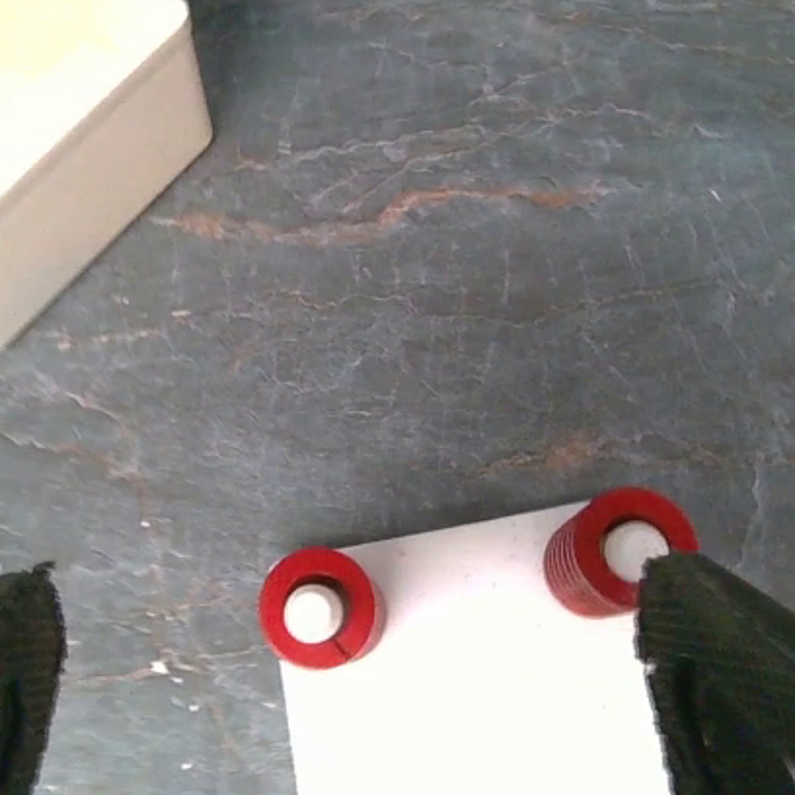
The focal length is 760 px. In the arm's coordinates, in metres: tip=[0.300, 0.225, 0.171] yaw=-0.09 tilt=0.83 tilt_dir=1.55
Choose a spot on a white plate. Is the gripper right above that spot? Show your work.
White plate: pixel (482, 718)
Spot straight below the gripper: (366, 617)
Error right in the image: about 0.032 m
Error up in the image: about -0.027 m
Image right, in the arm's axes = (cos(yaw), sin(yaw)) = (cos(-0.09), sin(-0.09)) = (0.996, -0.090)
Image up, in the arm's axes = (-sin(yaw), cos(yaw)) = (0.090, 0.996)
Move = error right * image right + error up * image up = 0.032 * (0.996, -0.090) + (-0.027) * (0.090, 0.996) = (0.029, -0.030) m
Goal = tip + move = (0.300, 0.225) + (0.029, -0.030) = (0.329, 0.195) m
Length of the move = sqrt(0.029^2 + (-0.030)^2) = 0.042 m
Lined up (within 0.02 m)? 0.042 >= 0.02, so no
